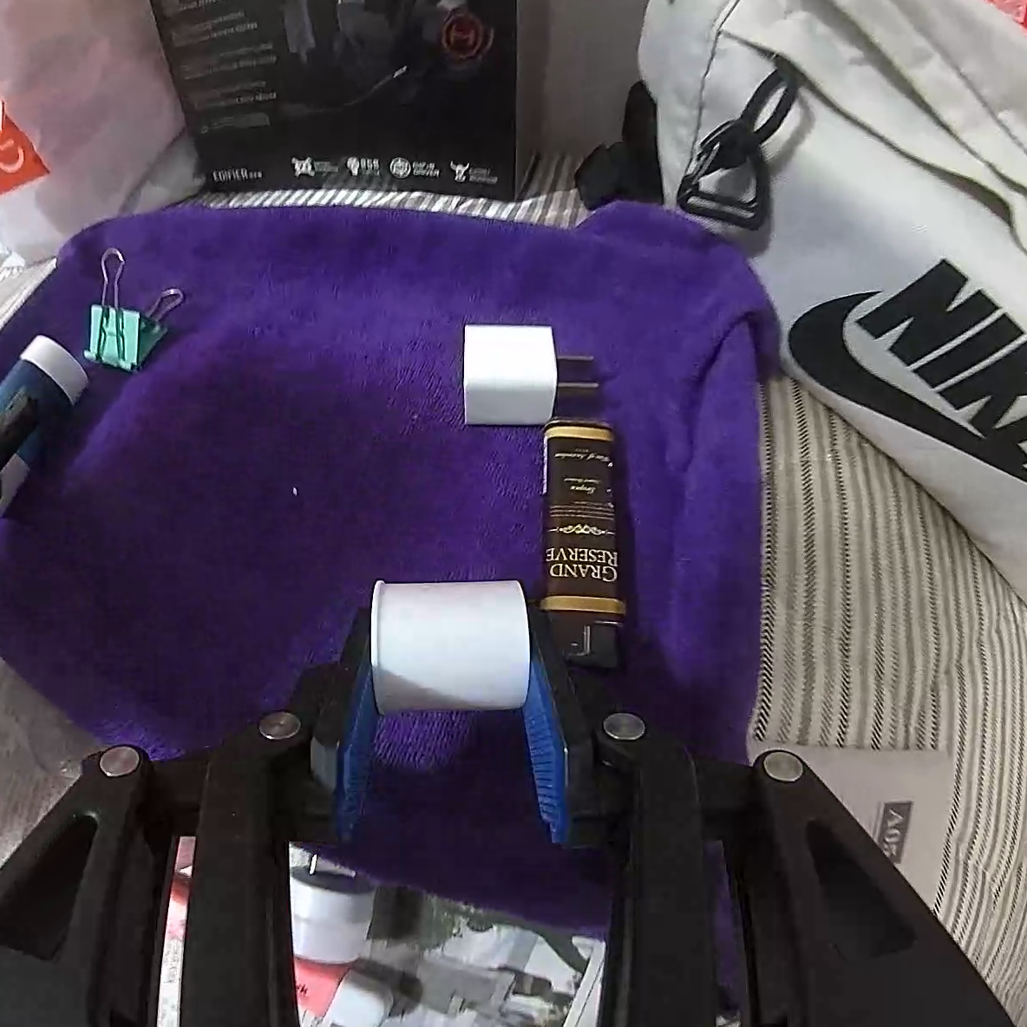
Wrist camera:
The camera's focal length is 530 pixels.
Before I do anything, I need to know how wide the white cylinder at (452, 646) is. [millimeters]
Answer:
Something like 31 mm.
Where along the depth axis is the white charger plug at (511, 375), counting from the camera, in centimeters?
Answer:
About 15.7 cm.
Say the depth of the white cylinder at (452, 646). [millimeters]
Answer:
100 mm or so.
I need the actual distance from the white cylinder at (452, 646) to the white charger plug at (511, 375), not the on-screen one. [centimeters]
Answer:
They're about 8.8 cm apart.
